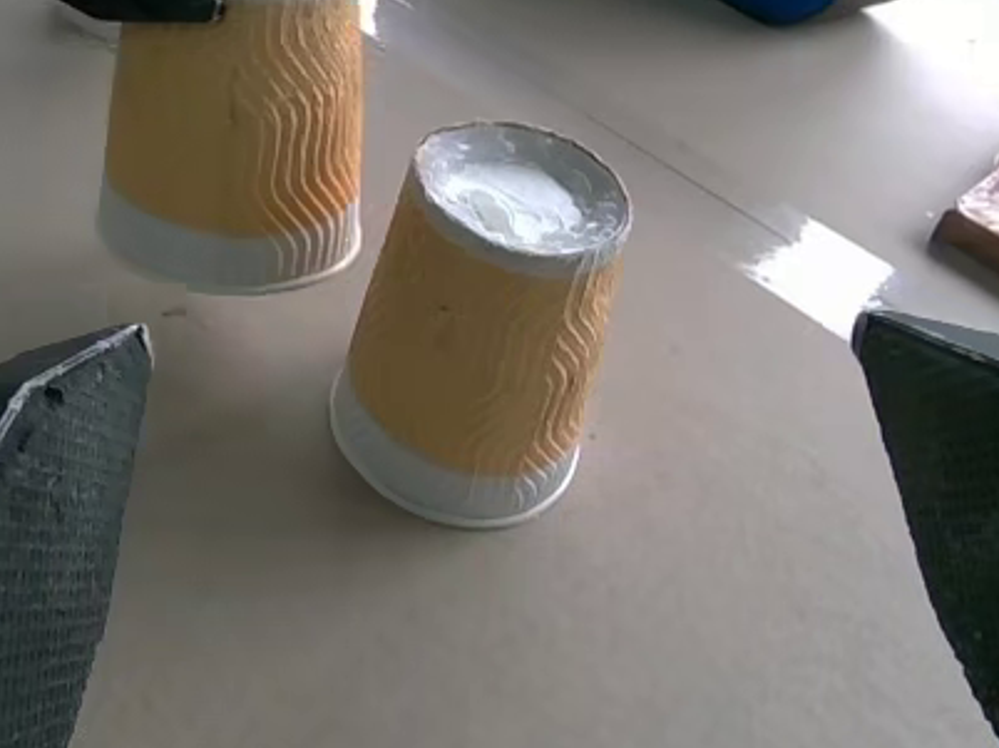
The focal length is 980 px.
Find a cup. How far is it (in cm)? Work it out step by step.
Location: (465, 378)
Opposite edges: (432, 517), (529, 127)
Span in pixels = √((529 - 432)² + (517 - 127)²) = 402 px
Real span ≈ 10.3 cm
Depth = focal length × real span / span in pixels = 980 × 10.3 / 402 = 25.1 cm
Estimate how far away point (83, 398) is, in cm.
8.4
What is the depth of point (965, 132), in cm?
46.2
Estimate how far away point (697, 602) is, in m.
0.244
